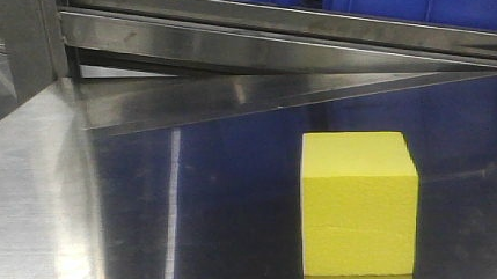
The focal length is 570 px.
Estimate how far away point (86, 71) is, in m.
0.711
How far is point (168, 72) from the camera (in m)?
0.748
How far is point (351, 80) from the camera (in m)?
0.682
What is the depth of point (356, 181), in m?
0.287
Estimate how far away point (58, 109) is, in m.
0.682
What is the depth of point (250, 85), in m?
0.681
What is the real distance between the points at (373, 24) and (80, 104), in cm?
37.0
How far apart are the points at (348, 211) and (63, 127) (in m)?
0.516
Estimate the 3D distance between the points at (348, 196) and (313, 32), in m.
0.448
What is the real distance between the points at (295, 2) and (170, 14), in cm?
17.1
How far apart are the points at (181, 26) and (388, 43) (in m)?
0.252
